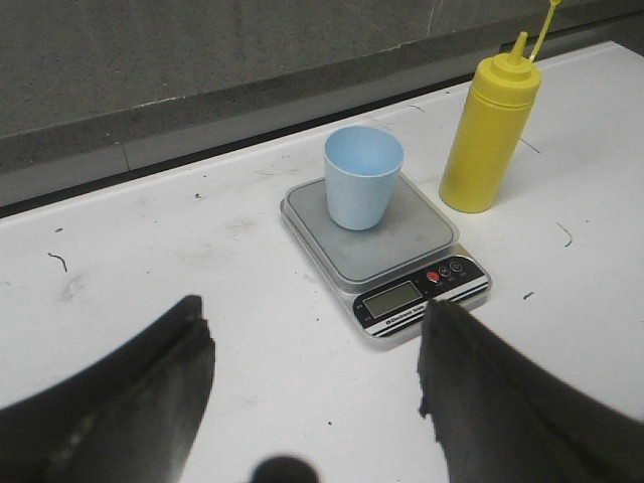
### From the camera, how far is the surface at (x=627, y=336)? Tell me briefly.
46.5 cm.

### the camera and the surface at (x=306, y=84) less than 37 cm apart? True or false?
false

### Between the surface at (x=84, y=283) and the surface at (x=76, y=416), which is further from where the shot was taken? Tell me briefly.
That would be the surface at (x=84, y=283).

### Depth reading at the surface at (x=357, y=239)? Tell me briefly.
Roughly 48.7 cm from the viewpoint.

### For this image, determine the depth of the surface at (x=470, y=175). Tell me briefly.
53.8 cm or so.

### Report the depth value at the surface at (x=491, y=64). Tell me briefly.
It's 47.0 cm away.

